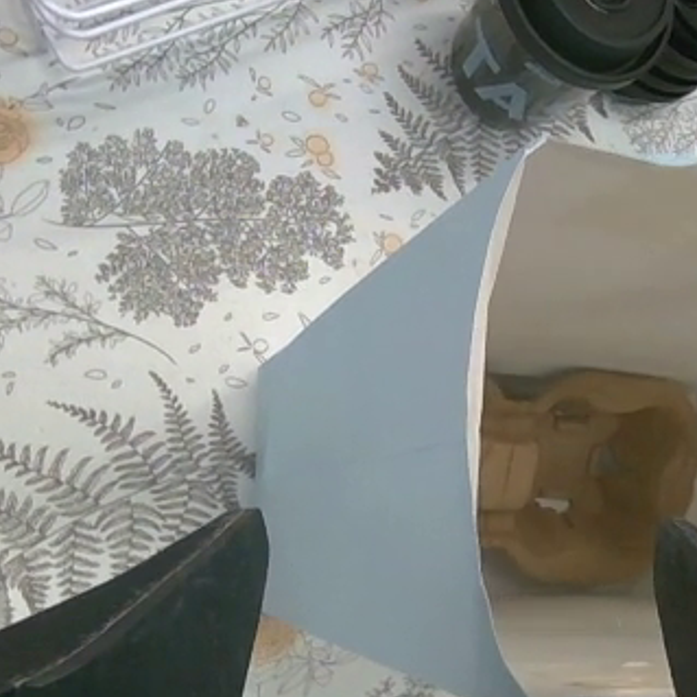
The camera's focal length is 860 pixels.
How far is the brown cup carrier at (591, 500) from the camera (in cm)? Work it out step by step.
True size ≈ 10.7 cm
Edges: (591, 372), (591, 584)
Apparent size = 584 − 372 = 212 px
Distance from the camera = focal length × true size ÷ apparent size = 860 × 10.7 ÷ 212 = 43.4 cm
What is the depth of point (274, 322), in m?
0.404
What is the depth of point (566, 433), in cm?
43.1
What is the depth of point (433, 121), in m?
0.448
